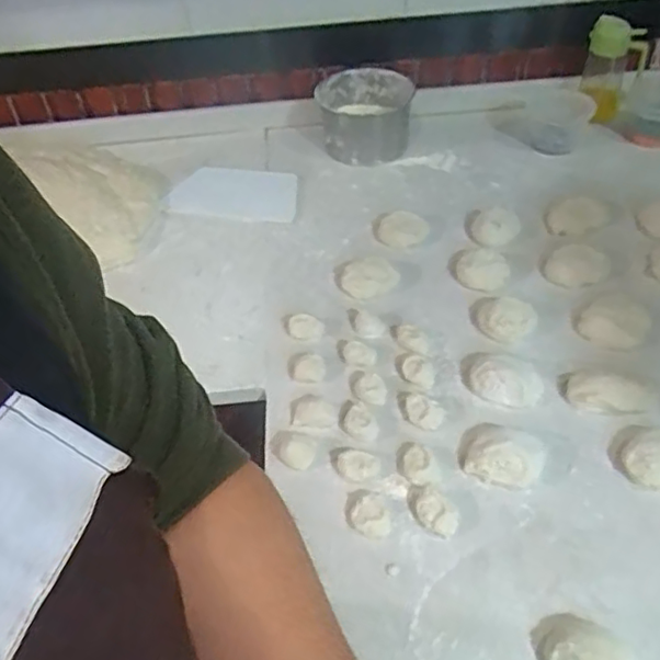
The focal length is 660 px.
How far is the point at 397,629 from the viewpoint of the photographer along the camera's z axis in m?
0.650

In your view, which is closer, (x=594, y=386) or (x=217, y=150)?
(x=594, y=386)

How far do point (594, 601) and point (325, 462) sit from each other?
0.308 meters

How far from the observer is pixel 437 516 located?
69.3 centimetres

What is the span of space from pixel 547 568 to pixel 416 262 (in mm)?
491

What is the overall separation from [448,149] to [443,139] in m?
0.030

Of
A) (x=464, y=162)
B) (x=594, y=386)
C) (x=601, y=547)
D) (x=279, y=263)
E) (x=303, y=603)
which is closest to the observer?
(x=303, y=603)

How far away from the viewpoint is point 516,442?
73.4cm

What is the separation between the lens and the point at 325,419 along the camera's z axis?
2.628 ft

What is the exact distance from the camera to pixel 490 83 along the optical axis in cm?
130.2

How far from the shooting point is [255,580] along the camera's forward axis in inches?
13.75

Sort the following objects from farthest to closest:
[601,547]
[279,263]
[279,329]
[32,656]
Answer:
[279,263] → [279,329] → [601,547] → [32,656]

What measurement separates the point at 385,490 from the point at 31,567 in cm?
60.4

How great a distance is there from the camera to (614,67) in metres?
1.217

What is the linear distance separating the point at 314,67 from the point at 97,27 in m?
0.409

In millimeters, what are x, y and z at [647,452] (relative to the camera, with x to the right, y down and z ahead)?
(339, 130, 719)

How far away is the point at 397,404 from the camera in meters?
0.824

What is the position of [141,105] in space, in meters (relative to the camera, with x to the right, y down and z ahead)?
(-0.372, -0.444, 1.286)

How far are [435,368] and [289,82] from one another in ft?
2.372

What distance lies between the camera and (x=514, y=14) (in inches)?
48.11

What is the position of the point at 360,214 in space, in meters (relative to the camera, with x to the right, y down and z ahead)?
(0.051, -0.196, 1.111)

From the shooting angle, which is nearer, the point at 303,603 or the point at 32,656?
the point at 32,656

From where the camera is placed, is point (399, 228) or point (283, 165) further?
point (283, 165)
